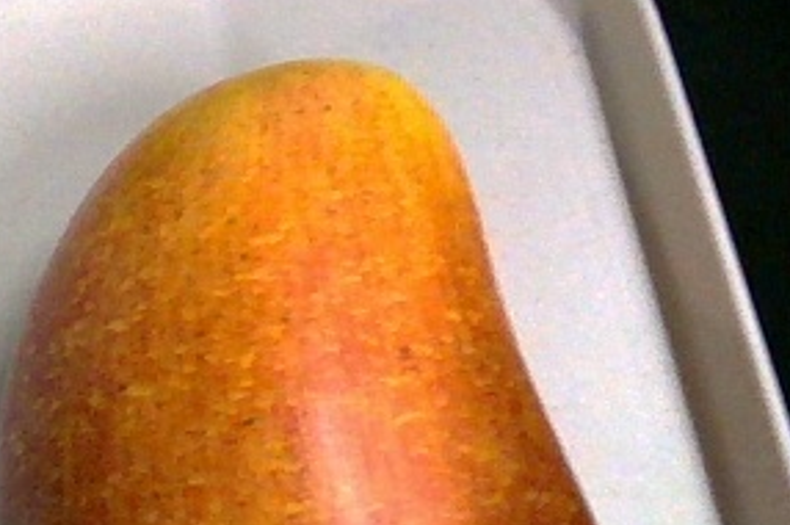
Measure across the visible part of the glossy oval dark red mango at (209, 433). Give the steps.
True size ≈ 5.6 cm
Endpoints: (6, 433), (551, 433)
Size in the image = 551 - 6 = 545 px
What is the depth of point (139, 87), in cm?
17.7
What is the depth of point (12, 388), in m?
0.12
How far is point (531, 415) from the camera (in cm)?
11.5
